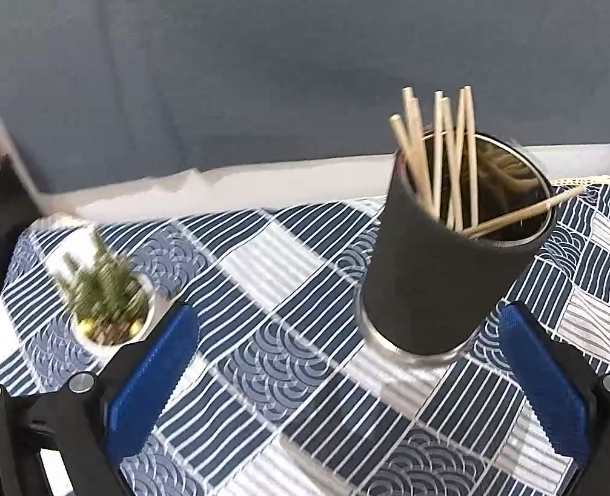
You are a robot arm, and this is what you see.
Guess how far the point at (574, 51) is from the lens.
0.321m
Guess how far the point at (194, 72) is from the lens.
0.317m
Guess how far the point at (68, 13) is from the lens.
0.241m
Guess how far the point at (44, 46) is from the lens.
0.261m
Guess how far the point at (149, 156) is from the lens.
0.391m
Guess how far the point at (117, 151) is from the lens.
0.378m
